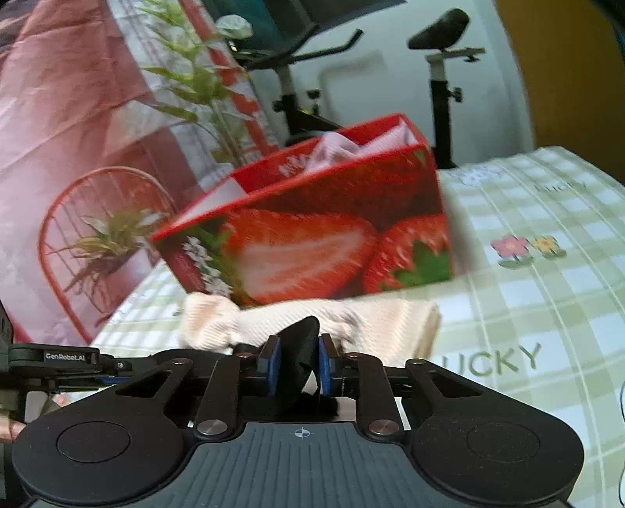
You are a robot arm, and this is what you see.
sensor-to-point at (279,115) distance (centimeters) = 114
the point at (206,314) distance from the point at (142,159) (centimeters) = 61
the point at (391,264) vs the point at (190,101) farther = point at (190,101)
